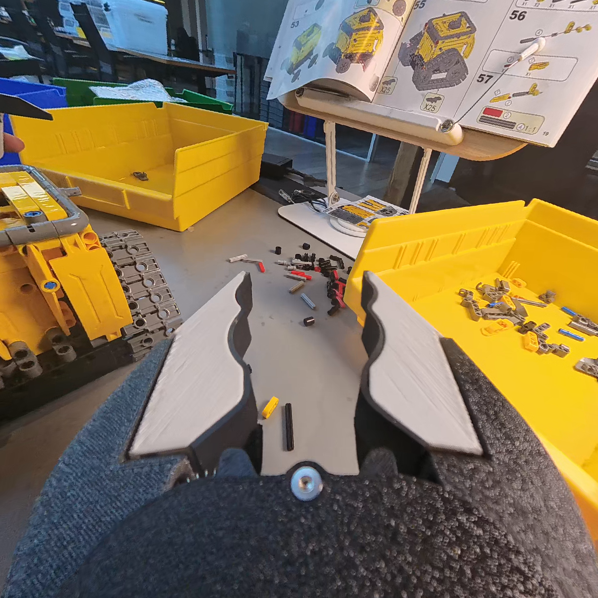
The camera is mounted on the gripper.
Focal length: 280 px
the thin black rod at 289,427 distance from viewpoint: 0.186 m
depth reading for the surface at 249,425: 0.074 m
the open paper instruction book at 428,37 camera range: 0.286 m
